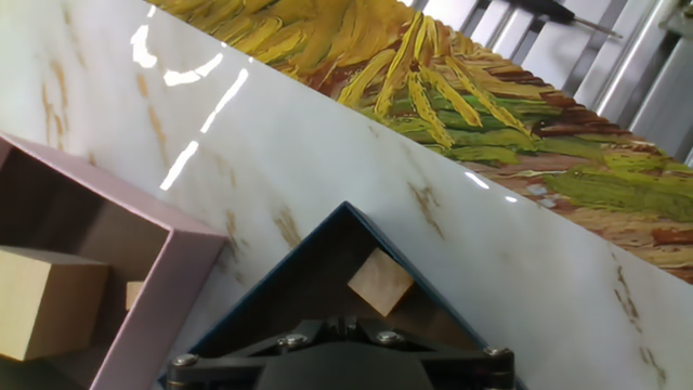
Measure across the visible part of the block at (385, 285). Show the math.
True size ≈ 3.0 cm
Edge pixels: (362, 266), (401, 298)
Apparent size = sqrt((401 - 362)^2 + (298 - 266)^2) = 50 px
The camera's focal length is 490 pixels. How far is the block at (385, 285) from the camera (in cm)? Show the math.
Depth = focal length * true size / apparent size = 490 * 3.0 / 50 = 29.4 cm
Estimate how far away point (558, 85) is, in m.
0.33
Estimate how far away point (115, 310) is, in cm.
35.6
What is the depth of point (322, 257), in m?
0.33
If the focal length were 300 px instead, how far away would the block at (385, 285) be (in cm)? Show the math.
Depth = focal length * true size / apparent size = 300 * 3.0 / 50 = 18.0 cm
